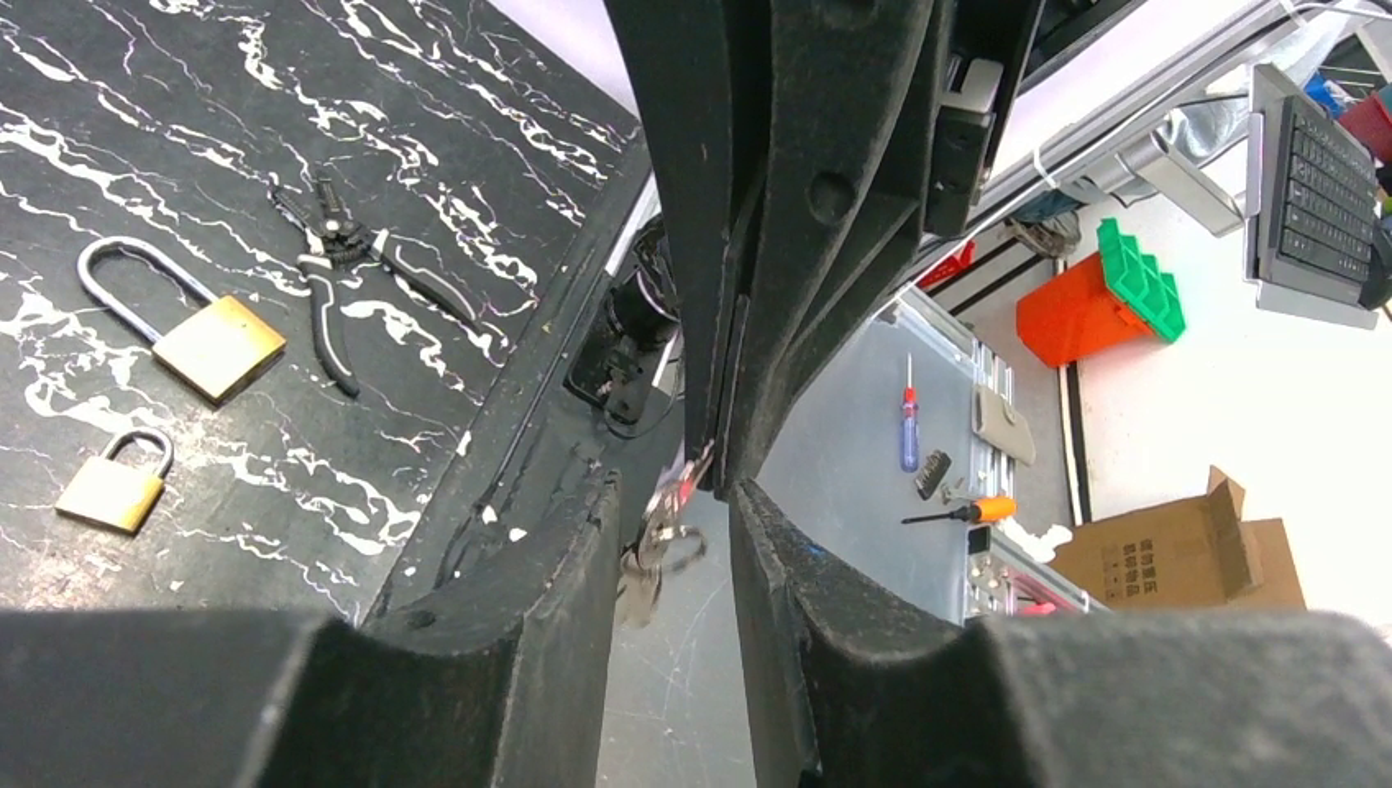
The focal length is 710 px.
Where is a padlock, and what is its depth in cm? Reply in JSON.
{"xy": [219, 345], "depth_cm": 42.8}
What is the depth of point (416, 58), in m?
0.620
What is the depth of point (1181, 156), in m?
0.671
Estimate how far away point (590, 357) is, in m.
0.594
